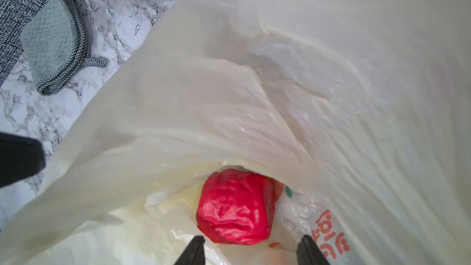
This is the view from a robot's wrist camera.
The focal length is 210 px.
In this image, is the red apple less than 0.2 meters from the tips of the fingers? (yes/no) -> yes
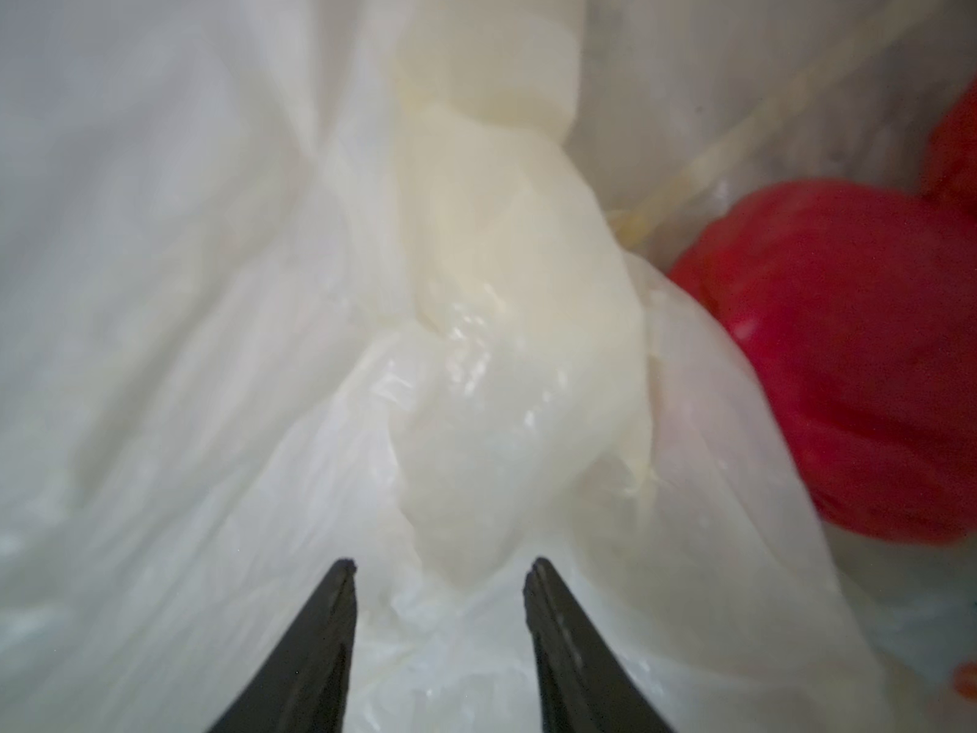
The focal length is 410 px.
In this image, is the bag at [123, 381] less than 0.3 meters from the tips of the fingers? (yes/no) -> yes
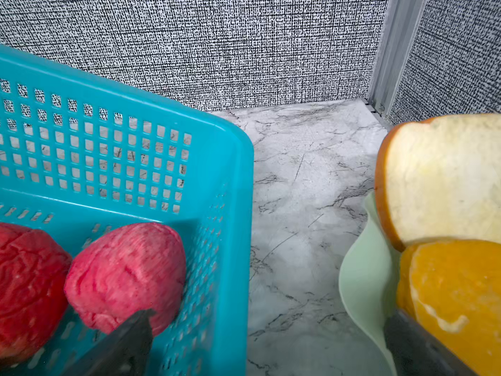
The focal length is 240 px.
In this image, is the turquoise basket at [83, 139] less than 0.4 meters from the tips of the fingers? (yes/no) -> yes
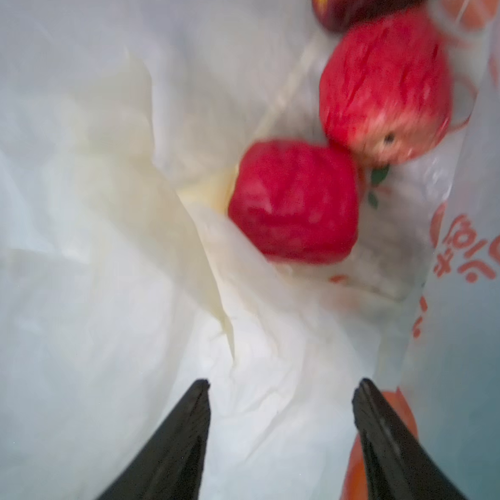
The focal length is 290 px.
In this image, is the bright red round apple less than 0.03 meters from the tips of the fingers? (yes/no) -> no
